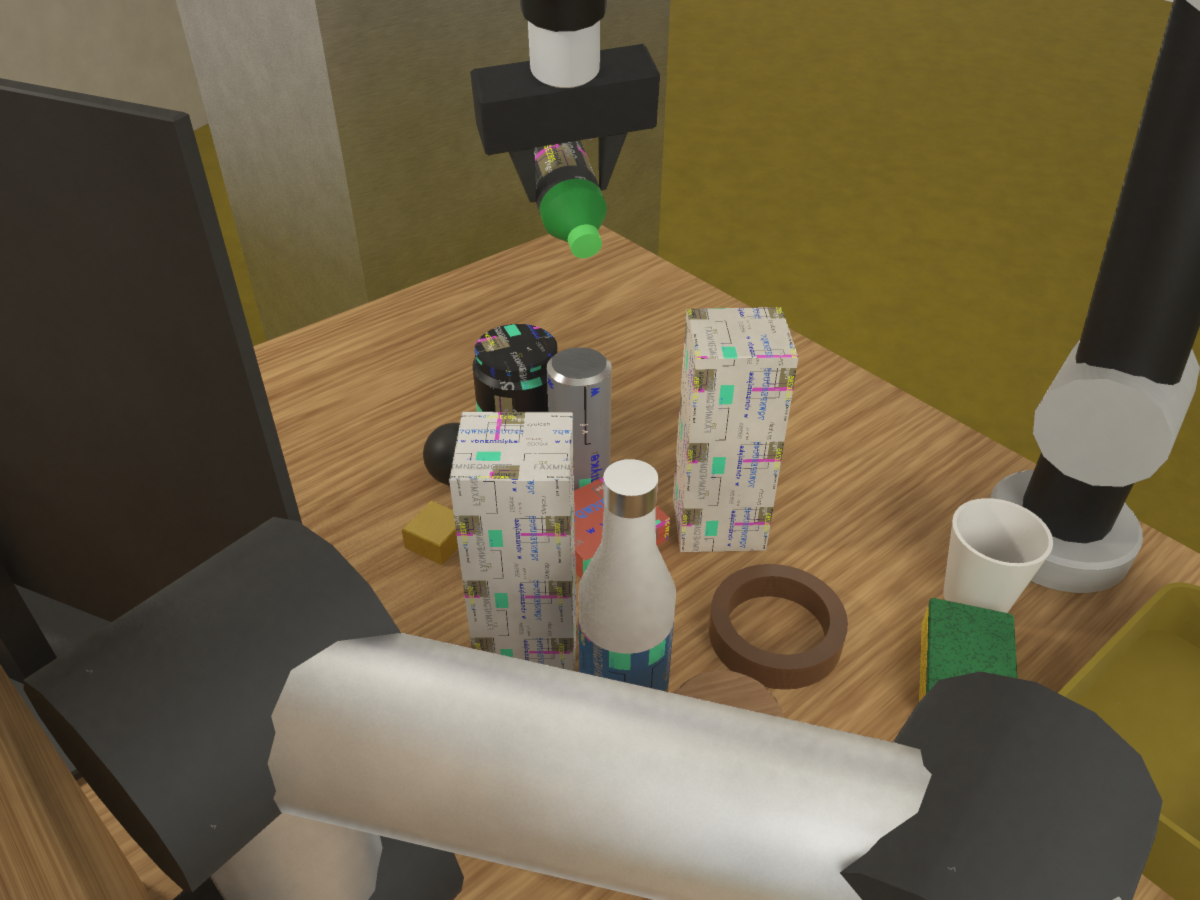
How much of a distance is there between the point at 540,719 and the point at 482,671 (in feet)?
0.094

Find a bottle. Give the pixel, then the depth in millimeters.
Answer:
(627,586), 548 millimeters

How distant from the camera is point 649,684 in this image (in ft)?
1.966

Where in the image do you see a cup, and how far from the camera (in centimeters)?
(999, 541), 74.9 centimeters

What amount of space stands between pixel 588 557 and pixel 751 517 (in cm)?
13.7

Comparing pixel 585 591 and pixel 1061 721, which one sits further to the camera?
pixel 585 591

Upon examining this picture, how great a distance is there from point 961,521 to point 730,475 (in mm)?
182

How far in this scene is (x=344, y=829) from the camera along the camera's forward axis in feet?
1.297

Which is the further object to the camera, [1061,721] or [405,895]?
[405,895]

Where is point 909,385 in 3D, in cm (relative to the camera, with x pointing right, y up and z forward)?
(65.9, 13.7, 202.0)

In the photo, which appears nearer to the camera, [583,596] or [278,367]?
[583,596]

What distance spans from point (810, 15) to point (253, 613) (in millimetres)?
4328

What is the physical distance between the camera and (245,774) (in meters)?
0.320

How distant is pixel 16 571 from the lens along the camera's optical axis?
2.069 feet

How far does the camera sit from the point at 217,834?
1.038 feet

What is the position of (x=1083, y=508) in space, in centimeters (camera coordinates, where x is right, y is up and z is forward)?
(37.4, -4.5, 73.5)

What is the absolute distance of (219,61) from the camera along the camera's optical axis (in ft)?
5.294

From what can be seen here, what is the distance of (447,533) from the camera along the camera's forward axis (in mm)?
778

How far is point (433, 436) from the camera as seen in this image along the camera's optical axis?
0.831 m
